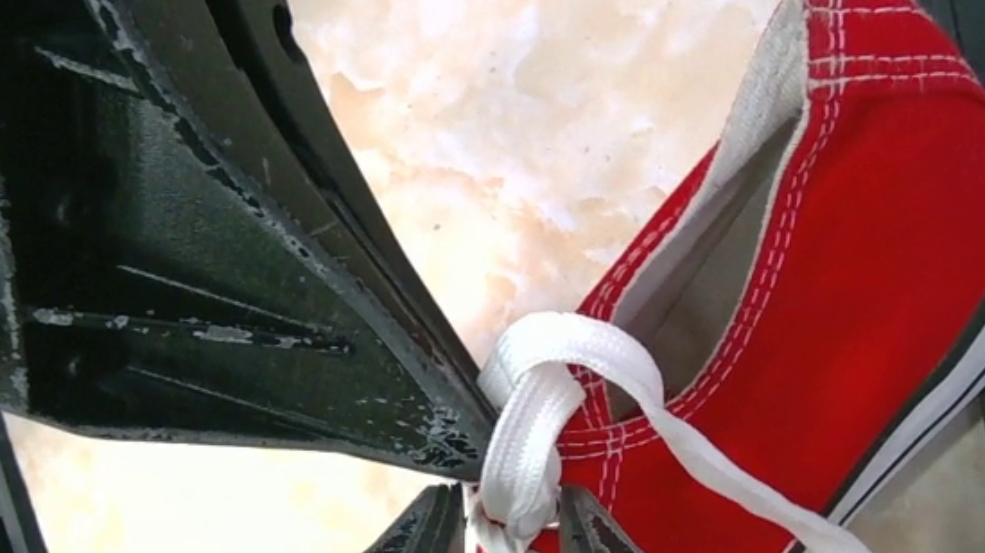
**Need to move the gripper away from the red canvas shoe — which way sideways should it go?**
left

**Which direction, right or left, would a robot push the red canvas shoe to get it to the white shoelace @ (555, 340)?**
left

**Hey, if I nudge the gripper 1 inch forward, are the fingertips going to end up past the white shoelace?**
yes

